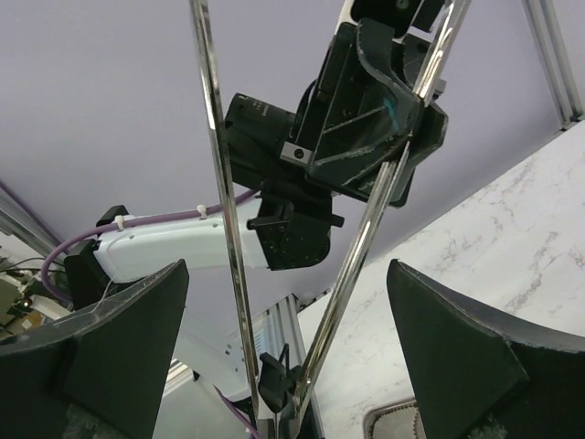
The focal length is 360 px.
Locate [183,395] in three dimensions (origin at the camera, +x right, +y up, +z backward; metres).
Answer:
(-0.258, -0.420, -0.851)

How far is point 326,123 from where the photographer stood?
0.197m

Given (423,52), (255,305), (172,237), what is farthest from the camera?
(255,305)

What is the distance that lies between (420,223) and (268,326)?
42.9 cm

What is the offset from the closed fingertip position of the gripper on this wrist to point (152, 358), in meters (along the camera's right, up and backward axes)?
(-0.042, -0.023, 0.037)

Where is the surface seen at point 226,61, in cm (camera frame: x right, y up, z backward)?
(-11.5, 28.3, -63.5)

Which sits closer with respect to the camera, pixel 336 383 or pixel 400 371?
pixel 400 371

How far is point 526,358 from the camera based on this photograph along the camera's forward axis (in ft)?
0.206

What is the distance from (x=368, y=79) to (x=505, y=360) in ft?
0.555

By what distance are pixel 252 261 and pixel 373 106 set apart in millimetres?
204

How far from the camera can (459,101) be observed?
718 mm

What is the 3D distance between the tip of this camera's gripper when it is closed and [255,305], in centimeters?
76.3

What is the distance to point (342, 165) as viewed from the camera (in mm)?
184

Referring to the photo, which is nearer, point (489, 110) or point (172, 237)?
point (172, 237)

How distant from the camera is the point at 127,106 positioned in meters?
0.647

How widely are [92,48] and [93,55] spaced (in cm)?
1.1

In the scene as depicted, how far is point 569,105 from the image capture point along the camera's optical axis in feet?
2.395

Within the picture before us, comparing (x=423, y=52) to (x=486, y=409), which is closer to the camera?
(x=486, y=409)

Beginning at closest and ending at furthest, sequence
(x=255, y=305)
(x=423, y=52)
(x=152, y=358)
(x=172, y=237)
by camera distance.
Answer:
1. (x=152, y=358)
2. (x=423, y=52)
3. (x=172, y=237)
4. (x=255, y=305)

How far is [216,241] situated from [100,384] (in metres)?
0.273

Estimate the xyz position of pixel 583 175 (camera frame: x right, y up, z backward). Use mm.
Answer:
(498, 77, -602)

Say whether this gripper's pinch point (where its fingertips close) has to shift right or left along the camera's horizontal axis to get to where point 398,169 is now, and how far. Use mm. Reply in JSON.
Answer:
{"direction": "right", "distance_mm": 48}

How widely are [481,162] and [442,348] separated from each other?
80.1cm

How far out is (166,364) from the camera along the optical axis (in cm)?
12.5

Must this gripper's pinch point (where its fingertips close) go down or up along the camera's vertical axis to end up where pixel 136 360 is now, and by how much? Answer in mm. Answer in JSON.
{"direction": "down", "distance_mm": 19}

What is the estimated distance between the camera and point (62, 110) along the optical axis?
63.6 cm

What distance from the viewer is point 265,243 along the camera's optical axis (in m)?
0.329
